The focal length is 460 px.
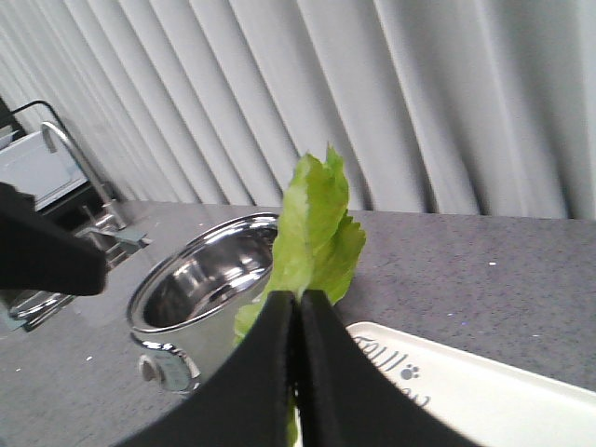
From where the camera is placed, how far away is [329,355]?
0.277 feet

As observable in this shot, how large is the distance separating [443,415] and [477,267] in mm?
227

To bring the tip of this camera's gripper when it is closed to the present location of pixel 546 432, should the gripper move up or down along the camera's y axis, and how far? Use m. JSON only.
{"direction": "down", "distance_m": 0.148}

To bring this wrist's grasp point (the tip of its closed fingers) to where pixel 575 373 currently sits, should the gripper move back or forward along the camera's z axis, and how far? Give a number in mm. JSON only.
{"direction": "forward", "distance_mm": 291}

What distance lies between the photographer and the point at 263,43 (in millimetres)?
785

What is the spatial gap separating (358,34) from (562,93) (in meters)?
0.281

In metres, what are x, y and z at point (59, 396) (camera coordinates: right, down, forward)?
(-0.385, 0.301, 0.756)

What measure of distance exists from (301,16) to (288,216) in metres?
0.680

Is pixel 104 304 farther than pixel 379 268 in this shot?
Yes

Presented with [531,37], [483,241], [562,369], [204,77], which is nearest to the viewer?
[562,369]

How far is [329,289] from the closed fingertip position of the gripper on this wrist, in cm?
1.5

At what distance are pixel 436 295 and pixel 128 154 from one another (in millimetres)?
1024

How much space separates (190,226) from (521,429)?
91.7 cm

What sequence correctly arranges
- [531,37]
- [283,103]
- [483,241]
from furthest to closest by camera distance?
[283,103] > [483,241] > [531,37]

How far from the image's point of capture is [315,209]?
0.135 meters

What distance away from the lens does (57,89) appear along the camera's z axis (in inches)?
52.75

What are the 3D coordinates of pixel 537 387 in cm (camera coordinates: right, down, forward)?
(21.1, 15.5, 40.8)

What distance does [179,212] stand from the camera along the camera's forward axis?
130.0 centimetres

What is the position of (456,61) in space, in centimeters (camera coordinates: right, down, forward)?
(20.7, -19.4, 60.1)

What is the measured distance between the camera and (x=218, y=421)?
0.063m

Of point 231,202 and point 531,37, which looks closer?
point 531,37

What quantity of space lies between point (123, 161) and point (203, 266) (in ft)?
2.617

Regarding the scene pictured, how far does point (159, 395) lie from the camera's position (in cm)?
64.1

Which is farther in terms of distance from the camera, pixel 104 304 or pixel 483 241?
pixel 104 304

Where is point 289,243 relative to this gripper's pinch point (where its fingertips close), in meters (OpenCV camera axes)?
(-0.002, -0.021, 0.011)

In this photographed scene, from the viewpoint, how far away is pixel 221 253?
0.703 m

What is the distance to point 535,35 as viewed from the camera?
513 mm
